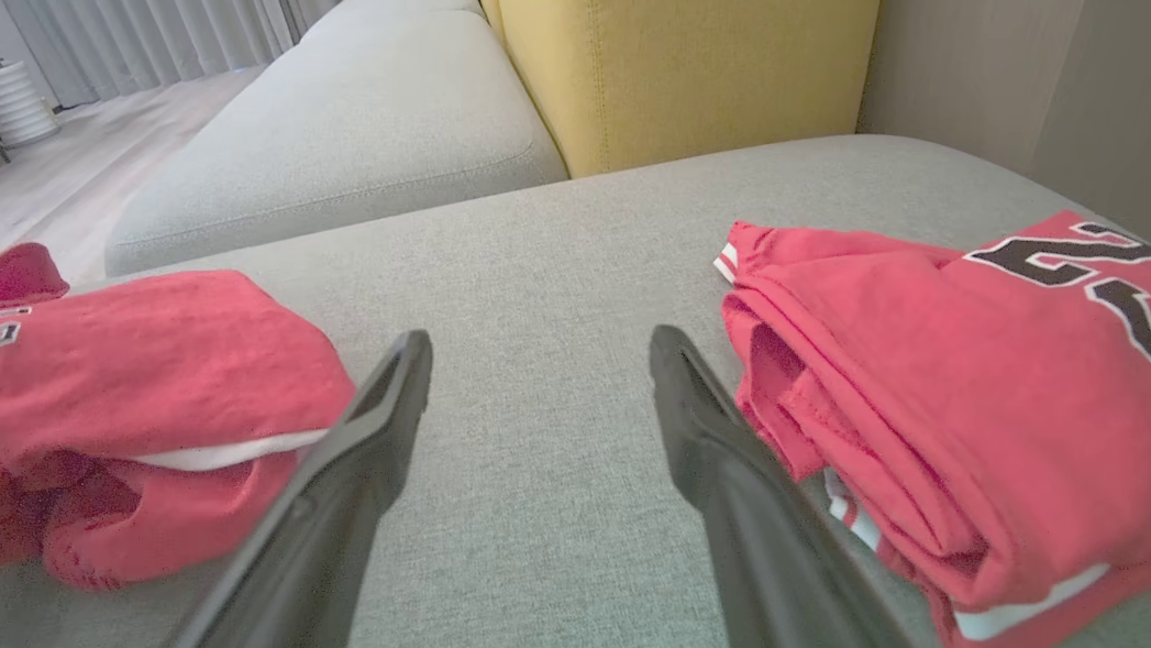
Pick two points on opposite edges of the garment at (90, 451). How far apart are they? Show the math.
Real size ≈ 10.7 cm
Endpoints: (90, 588), (92, 292)
Size in pixels = sqrt((92 - 90)^2 + (588 - 292)^2) = 296 px
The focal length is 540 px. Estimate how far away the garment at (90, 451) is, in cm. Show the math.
Distance = focal length * real size / size in pixels = 540 * 10.7 / 296 = 19.5 cm
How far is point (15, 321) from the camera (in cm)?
18.3
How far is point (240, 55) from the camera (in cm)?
335.9
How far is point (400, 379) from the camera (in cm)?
9.1
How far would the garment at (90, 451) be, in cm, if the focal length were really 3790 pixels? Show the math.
Distance = focal length * real size / size in pixels = 3790 * 10.7 / 296 = 137.0 cm
